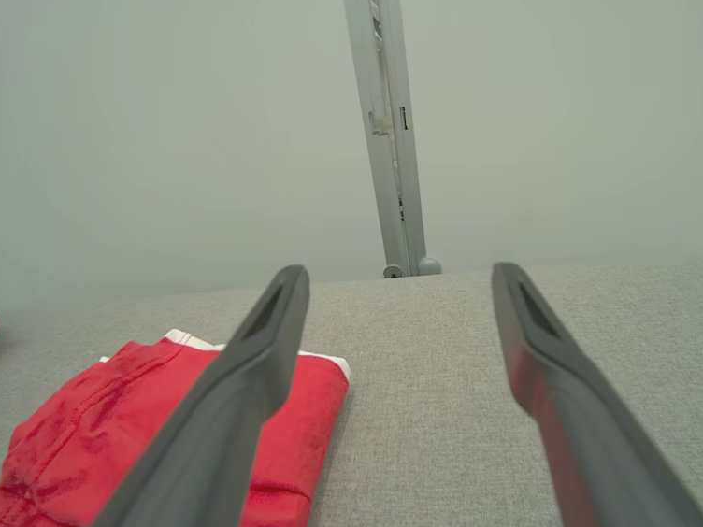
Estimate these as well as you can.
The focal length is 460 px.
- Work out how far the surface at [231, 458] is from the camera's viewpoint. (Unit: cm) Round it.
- 7 cm
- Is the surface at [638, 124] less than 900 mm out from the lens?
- yep
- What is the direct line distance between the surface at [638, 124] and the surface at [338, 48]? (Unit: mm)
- 366 mm
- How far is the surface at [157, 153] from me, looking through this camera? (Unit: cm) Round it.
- 66 cm
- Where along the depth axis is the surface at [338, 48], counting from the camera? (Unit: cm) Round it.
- 54 cm
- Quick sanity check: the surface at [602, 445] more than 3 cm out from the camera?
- yep
